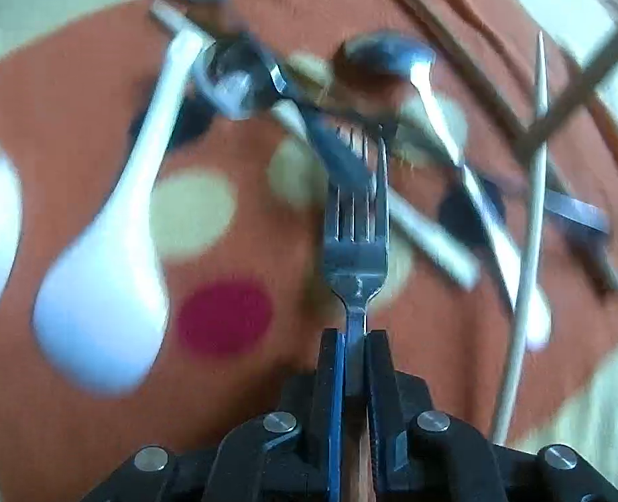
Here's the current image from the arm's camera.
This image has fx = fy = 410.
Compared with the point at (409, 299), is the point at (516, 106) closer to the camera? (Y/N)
N

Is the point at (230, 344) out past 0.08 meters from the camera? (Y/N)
Y

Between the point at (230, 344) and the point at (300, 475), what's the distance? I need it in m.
Around 0.071 meters

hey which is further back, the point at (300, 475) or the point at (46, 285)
The point at (46, 285)

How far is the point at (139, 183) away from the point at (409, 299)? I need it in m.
Around 0.109 meters

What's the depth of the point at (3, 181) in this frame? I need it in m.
Around 0.133 meters

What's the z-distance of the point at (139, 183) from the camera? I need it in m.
Around 0.146 meters

